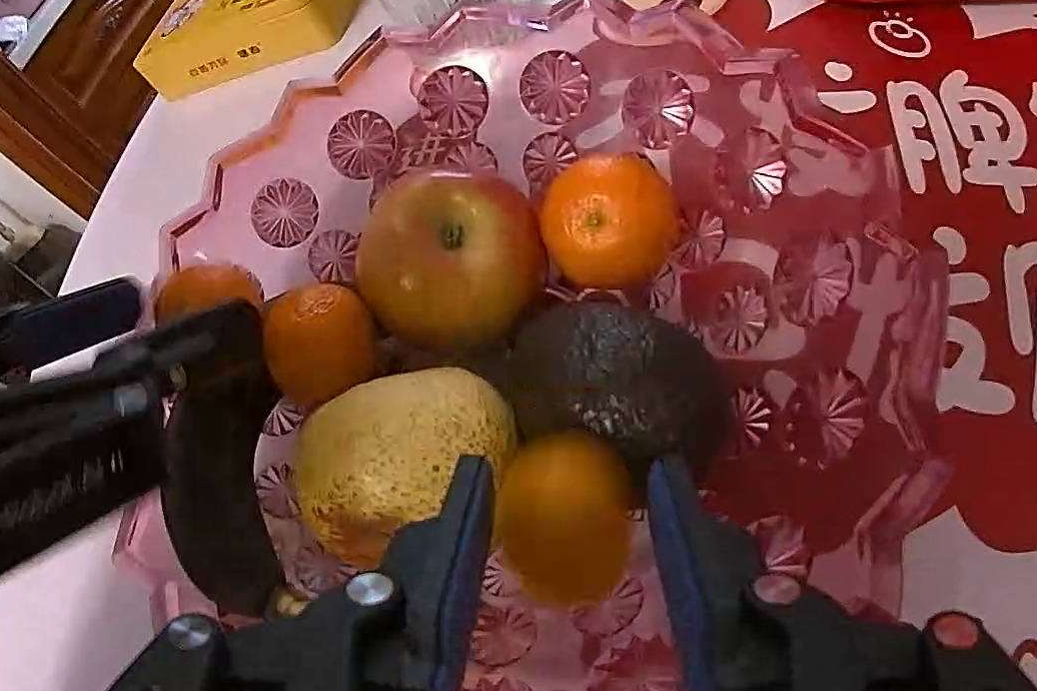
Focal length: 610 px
Q1. If the photo were cut vertically halfway between the tangerine at (x=609, y=217) and the apple, would the tangerine at (x=609, y=217) be on the left or right piece?
1: right
2: left
A1. 1

Q2. Looking from the camera, should the label 'the tangerine at (x=609, y=217) is on the left of the apple' be rejected?
1: no
2: yes
A2. 2

